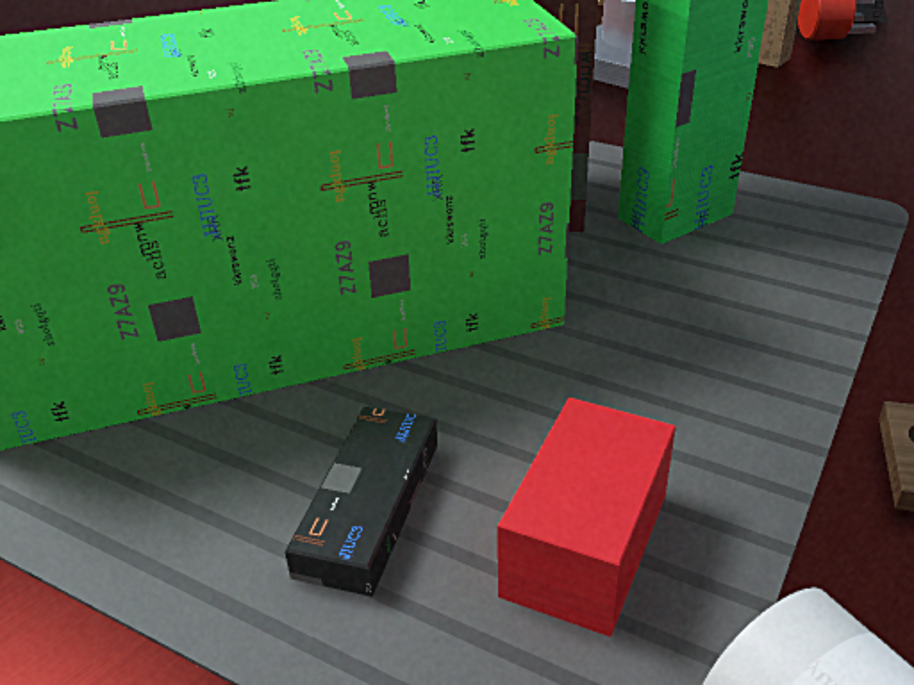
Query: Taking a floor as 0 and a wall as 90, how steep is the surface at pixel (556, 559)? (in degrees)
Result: ~90°
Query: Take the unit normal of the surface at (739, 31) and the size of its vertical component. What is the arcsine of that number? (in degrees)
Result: ~0°
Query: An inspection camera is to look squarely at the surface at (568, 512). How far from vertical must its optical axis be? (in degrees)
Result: ~0°
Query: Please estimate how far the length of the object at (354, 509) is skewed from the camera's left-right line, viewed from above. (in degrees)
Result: ~74°
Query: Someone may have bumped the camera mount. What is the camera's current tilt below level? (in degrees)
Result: ~37°
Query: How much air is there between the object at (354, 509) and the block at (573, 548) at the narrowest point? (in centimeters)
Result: ~3.5 cm
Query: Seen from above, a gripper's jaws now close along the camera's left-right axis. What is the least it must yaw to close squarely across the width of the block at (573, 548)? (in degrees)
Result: ~26°
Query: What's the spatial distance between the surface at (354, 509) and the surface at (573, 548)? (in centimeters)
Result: ~7.1 cm
